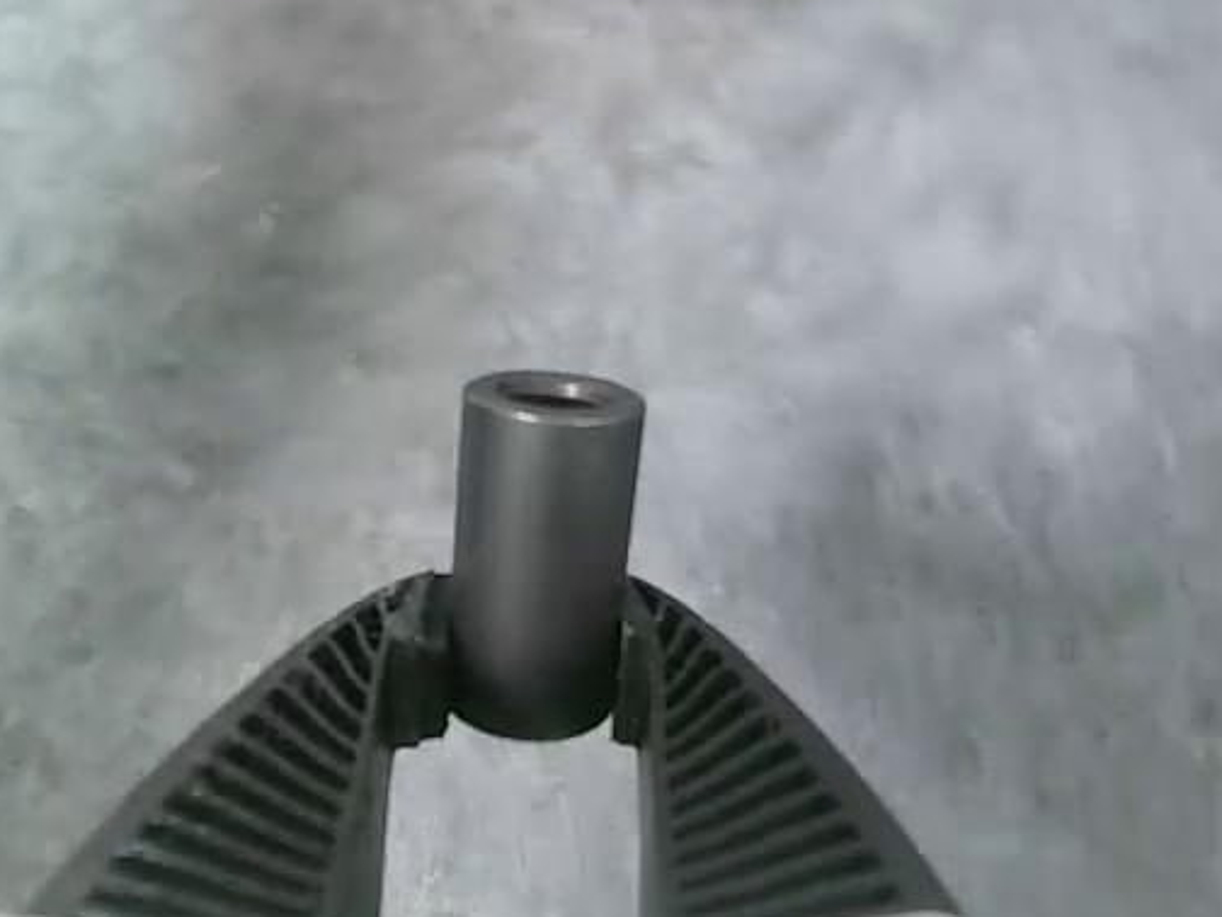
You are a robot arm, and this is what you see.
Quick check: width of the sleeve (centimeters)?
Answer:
2cm.
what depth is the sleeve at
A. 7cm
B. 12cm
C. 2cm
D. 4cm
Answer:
B
